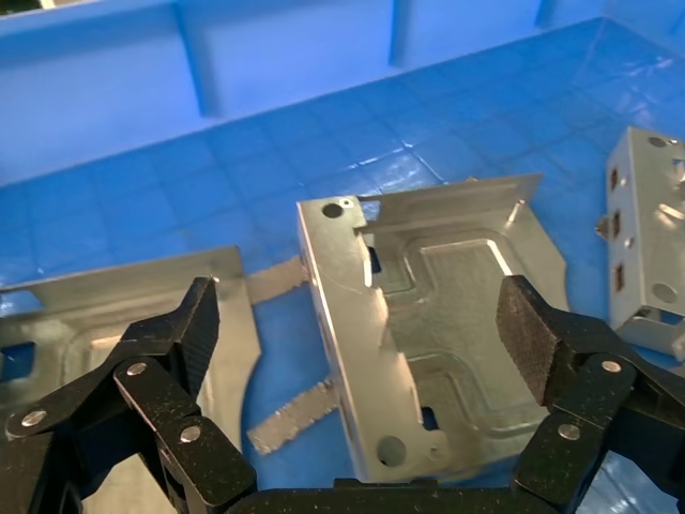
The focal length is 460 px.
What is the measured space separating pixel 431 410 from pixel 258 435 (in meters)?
0.09

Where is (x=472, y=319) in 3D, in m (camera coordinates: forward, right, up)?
(0.259, 0.071, -0.035)

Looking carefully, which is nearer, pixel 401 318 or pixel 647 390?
pixel 647 390

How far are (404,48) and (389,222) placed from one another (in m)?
0.20

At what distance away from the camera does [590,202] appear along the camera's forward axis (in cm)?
32.6

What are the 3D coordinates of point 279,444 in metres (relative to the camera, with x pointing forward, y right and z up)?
(0.217, -0.030, -0.089)

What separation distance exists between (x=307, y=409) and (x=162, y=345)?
12.6 centimetres

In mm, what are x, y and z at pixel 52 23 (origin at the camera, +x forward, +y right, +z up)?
(255, -165, 133)

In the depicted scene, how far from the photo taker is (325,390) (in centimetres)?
23.2

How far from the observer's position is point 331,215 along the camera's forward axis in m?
0.24

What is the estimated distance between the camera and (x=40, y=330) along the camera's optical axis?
0.781ft

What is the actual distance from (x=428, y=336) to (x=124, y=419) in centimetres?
17.6

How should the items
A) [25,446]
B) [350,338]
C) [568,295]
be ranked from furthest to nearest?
[568,295], [350,338], [25,446]

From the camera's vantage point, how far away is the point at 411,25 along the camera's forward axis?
38.0 centimetres

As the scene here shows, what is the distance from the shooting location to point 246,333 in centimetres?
24.7

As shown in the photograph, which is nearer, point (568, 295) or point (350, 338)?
point (350, 338)

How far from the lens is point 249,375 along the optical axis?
0.23 meters

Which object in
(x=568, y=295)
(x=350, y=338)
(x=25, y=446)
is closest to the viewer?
(x=25, y=446)

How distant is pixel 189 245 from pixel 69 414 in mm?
202

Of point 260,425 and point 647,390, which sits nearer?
point 647,390

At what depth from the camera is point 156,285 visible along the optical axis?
256 millimetres

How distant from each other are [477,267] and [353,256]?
0.10 meters

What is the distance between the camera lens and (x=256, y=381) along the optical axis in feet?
0.77
